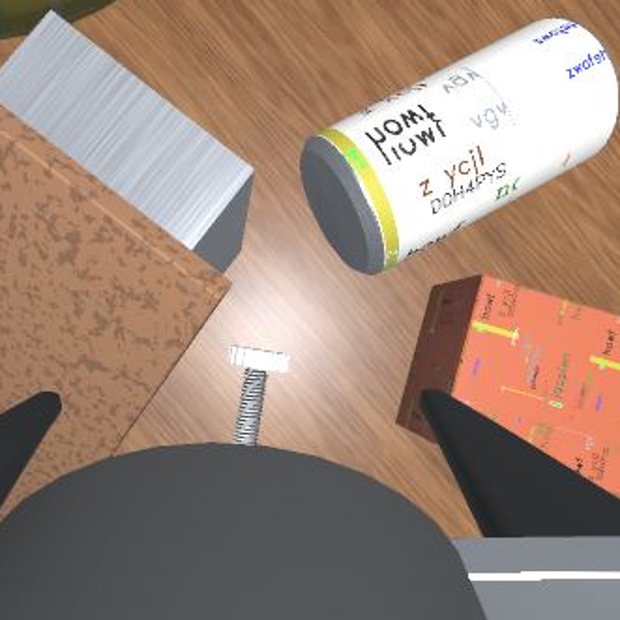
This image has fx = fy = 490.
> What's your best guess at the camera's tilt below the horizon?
80°
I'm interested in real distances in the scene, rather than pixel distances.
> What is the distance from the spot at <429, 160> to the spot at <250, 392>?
0.12m
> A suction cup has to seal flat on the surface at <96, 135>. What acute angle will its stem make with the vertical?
0°
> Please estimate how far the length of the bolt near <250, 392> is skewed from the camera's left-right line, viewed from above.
81°
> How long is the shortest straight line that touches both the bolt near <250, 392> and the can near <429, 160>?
0.05m
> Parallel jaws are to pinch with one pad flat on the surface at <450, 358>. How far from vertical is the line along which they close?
89°
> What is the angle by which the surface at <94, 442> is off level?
42°
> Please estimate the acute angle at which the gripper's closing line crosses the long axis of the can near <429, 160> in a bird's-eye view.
28°
